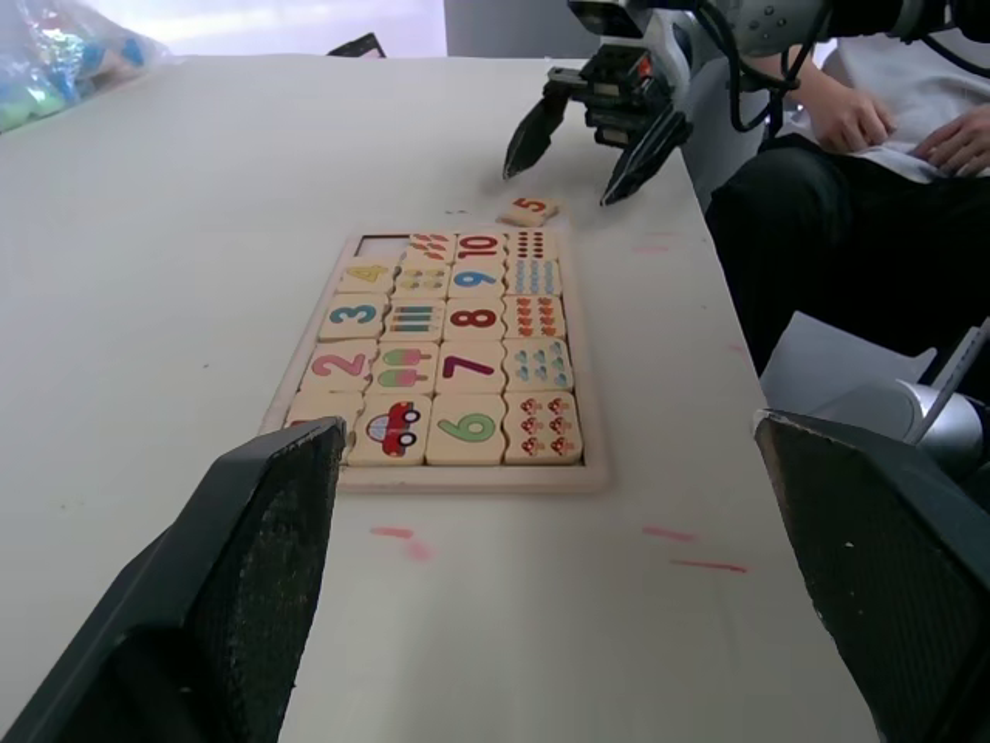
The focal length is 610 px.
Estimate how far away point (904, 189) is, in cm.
85.5
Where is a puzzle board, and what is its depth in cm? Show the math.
Location: (444, 344)
Endpoints: (290, 362), (589, 358)
Span in the image = √((589 − 290)² + (362 − 358)²) = 299 px
True span ≈ 13.0 cm
Distance from the camera = focal length × true span ÷ span in the image = 610 × 13.0 ÷ 299 = 26.5 cm
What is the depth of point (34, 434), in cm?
23.5
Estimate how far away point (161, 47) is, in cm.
70.9
